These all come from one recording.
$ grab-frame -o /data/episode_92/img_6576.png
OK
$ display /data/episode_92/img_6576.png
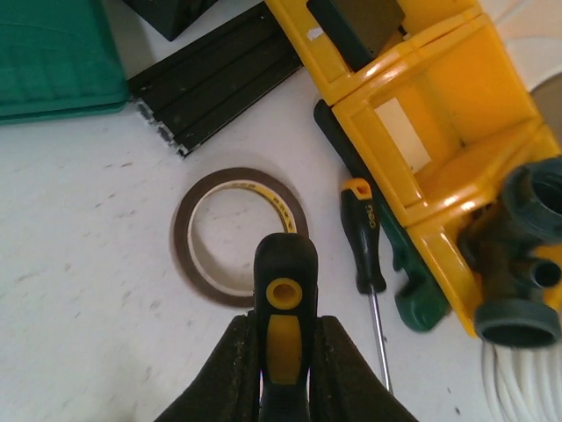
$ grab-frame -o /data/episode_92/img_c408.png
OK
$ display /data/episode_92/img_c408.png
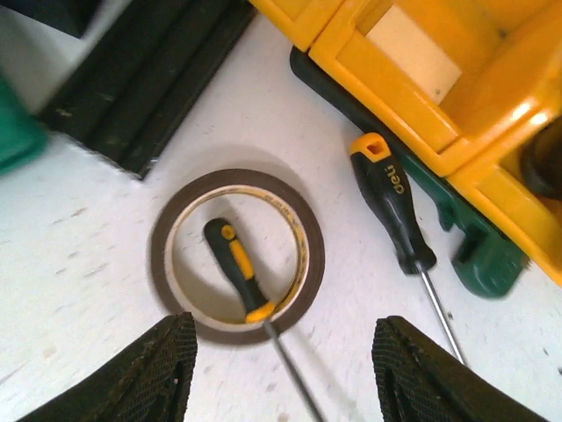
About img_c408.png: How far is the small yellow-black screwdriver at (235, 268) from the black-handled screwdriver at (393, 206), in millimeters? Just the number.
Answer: 104
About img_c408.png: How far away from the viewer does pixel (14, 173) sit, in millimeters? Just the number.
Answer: 183
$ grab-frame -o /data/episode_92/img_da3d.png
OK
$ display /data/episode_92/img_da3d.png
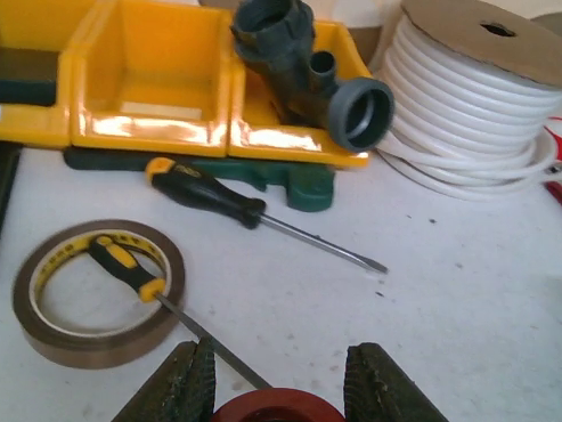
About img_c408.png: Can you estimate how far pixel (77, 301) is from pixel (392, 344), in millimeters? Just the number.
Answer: 170
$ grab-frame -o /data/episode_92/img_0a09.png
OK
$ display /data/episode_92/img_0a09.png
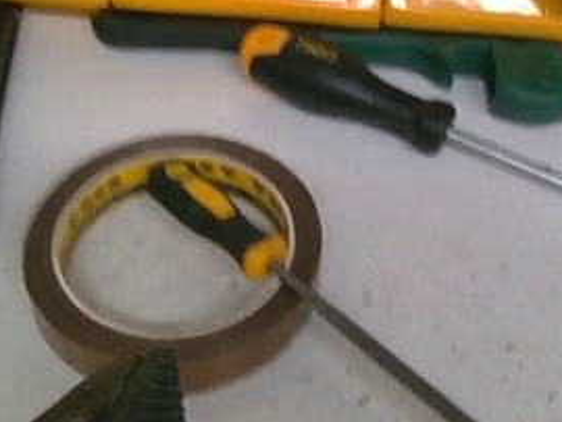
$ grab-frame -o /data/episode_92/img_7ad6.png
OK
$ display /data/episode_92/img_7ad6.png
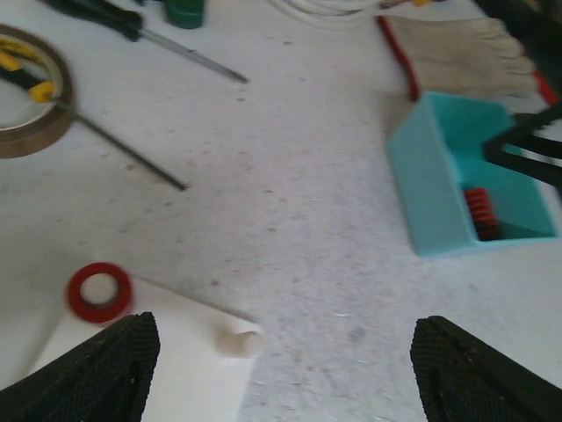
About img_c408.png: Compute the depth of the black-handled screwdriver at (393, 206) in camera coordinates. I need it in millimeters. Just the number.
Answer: 213
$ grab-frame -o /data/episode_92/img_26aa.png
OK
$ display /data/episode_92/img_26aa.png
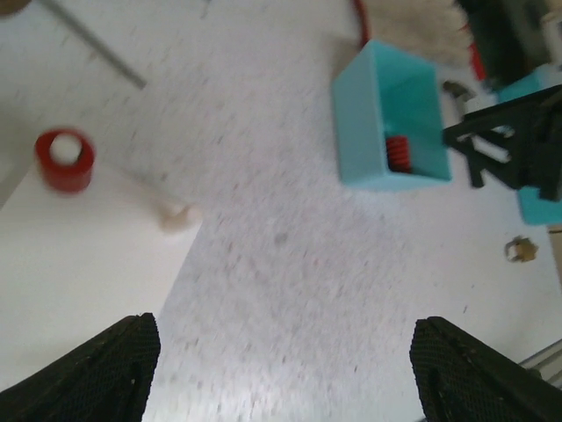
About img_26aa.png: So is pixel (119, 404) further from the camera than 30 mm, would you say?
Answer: Yes.
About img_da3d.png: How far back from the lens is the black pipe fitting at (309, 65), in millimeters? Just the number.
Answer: 334
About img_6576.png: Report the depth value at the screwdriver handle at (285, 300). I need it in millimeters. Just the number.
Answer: 84
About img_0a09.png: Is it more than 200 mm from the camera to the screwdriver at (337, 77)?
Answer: Yes.
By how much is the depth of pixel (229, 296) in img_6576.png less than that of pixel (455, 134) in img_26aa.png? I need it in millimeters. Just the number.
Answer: 80
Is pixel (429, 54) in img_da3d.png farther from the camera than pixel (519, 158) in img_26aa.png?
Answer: Yes.
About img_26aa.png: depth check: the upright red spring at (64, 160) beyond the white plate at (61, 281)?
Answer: No.
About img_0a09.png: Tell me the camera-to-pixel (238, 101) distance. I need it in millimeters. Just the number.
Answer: 362
